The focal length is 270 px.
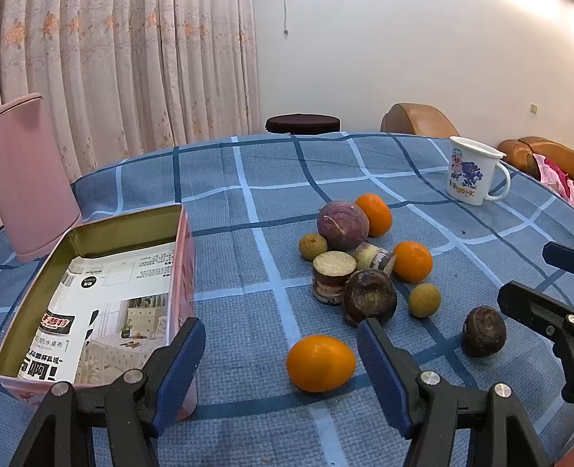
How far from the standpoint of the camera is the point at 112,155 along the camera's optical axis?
1036mm

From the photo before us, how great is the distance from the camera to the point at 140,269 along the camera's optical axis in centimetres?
24.3

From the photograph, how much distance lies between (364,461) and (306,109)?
269.7 cm

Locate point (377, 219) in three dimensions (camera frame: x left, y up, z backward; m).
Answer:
(-0.093, 0.016, -0.270)

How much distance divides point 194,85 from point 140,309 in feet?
5.696

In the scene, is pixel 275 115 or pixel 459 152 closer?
pixel 459 152

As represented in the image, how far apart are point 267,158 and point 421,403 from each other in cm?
42.2

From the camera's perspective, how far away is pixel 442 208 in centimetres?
35.3

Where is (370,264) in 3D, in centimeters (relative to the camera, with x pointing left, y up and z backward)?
(-6.7, -2.4, -20.7)

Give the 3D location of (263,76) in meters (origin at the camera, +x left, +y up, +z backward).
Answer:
(0.219, 1.532, -2.322)

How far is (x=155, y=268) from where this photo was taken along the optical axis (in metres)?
0.244

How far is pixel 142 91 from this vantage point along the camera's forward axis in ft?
3.674

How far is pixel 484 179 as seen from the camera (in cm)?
34.3

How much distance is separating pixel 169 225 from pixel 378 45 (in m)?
2.604

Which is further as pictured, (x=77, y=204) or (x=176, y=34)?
(x=176, y=34)

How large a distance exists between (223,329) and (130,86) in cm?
134.7

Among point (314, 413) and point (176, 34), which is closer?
point (314, 413)

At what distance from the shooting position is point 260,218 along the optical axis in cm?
32.5

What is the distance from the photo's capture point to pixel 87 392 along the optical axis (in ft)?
0.193

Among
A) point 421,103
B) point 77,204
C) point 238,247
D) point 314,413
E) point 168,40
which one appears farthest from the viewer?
point 421,103

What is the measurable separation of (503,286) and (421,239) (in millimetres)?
181

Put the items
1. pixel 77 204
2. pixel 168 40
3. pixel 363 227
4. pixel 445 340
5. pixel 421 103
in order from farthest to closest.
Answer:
1. pixel 421 103
2. pixel 168 40
3. pixel 77 204
4. pixel 363 227
5. pixel 445 340

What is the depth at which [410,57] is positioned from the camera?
1940 millimetres
